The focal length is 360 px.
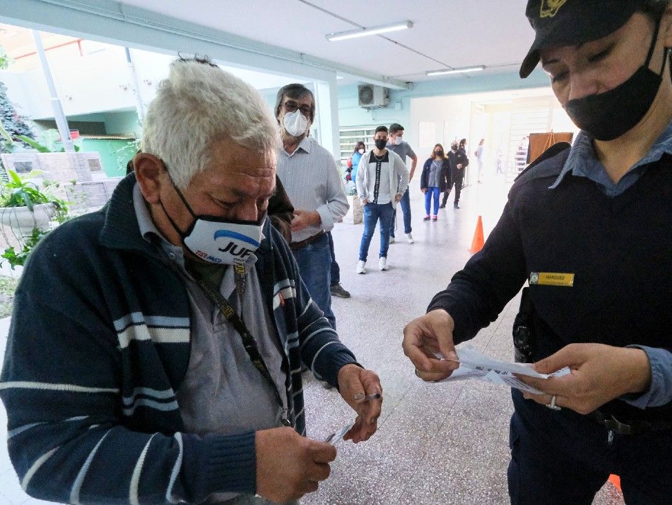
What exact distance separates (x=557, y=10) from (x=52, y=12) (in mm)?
4775

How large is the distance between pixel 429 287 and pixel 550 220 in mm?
3011

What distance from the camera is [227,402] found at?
32.1 inches

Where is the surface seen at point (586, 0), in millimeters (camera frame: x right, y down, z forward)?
(459, -461, 607)

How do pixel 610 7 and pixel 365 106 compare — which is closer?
pixel 610 7

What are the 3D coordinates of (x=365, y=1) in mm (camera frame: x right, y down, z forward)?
(345, -2797, 3978)

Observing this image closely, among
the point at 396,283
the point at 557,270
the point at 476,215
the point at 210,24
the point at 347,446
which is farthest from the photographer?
the point at 476,215

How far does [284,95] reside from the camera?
7.69 feet

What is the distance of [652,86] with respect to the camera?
2.12 ft

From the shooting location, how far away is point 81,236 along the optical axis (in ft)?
2.41

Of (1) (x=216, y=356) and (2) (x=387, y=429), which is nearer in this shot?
(1) (x=216, y=356)

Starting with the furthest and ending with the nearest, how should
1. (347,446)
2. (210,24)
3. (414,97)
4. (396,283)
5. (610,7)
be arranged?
(414,97) > (210,24) > (396,283) > (347,446) > (610,7)

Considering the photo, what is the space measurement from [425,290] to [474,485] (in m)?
2.23

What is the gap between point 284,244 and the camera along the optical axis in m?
1.09

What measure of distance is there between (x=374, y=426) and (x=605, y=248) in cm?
68

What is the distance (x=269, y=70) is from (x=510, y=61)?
4.67m

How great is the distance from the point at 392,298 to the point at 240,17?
12.8 ft

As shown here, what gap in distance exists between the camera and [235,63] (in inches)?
219

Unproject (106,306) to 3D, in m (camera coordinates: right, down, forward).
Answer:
(-0.41, 0.10, 0.71)

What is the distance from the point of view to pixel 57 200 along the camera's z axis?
11.1 ft

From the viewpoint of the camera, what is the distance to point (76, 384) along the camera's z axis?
0.65 meters

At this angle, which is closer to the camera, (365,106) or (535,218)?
(535,218)

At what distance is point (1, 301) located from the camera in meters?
4.04
